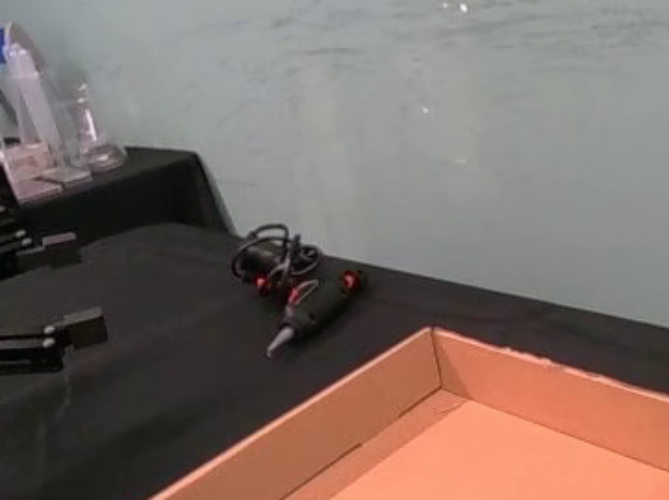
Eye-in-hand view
Which is at less depth: the point at (610,71) or the point at (410,78)? Answer: The point at (610,71) is in front.
What is the distance between the point at (282,408) and the point at (162,182), measured point to point? Answer: Around 98 centimetres, point to point.
The point at (432,291) to the point at (610,71), how far? Answer: My estimate is 32 centimetres.
Camera distance of the point at (162,182)? Answer: It's roughly 137 centimetres from the lens.
